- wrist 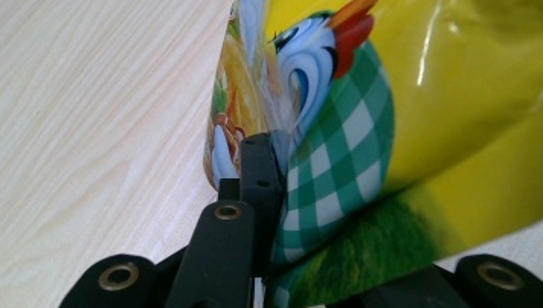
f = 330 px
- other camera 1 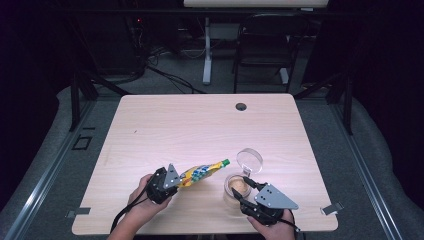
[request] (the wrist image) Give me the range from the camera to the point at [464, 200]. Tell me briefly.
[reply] The depth is 4.8 cm.
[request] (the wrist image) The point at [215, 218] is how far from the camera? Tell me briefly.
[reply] It's 7.2 cm away.
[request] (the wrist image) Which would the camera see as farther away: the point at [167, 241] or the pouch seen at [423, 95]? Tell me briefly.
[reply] The more distant is the point at [167, 241].
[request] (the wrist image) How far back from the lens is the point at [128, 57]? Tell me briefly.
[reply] Somewhere near 22.0 cm.
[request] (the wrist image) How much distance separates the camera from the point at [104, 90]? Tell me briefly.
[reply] It's about 21.2 cm away.
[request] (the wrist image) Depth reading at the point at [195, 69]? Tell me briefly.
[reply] Maybe 20.4 cm.
